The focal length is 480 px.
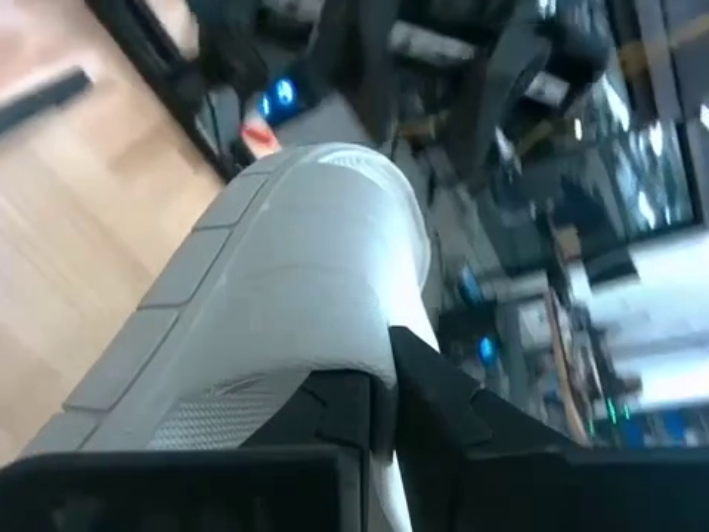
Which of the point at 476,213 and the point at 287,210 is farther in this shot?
the point at 476,213

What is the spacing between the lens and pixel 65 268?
0.40 metres

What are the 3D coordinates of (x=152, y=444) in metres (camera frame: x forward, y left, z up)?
(0.081, 0.035, -0.031)

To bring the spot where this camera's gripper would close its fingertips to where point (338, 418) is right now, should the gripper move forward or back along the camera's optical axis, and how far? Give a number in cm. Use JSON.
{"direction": "back", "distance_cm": 4.4}

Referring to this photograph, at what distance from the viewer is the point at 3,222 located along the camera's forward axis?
36.7 cm

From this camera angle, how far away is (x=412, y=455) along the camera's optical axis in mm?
81

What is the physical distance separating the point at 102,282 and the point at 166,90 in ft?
0.85

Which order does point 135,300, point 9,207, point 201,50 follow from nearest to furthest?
1. point 9,207
2. point 135,300
3. point 201,50

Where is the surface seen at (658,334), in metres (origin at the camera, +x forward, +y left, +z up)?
(3.949, -2.466, -0.559)

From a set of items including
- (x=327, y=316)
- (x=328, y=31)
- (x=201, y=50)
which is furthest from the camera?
(x=201, y=50)

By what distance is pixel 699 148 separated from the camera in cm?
399.8

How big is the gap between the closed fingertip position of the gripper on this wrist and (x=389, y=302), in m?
0.01

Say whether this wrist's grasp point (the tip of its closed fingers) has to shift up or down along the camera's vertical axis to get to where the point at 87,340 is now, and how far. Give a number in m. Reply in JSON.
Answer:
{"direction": "down", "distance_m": 0.045}

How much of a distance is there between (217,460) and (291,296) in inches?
2.65

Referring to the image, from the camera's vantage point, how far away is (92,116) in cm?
47.1

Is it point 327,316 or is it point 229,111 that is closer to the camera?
point 327,316

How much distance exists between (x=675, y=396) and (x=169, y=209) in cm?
444.9

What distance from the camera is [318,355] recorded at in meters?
0.09

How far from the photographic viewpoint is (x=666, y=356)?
3766 mm

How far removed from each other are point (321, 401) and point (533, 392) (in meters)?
3.69

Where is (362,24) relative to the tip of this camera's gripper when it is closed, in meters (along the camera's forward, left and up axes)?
(0.106, 0.004, 0.127)

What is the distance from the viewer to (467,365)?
3.61 metres

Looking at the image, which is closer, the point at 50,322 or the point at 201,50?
the point at 50,322

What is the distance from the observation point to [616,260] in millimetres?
3855

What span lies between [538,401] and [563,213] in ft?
6.56

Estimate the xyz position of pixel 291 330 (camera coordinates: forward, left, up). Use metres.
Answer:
(0.094, 0.012, -0.013)

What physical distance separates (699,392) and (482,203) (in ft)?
7.87
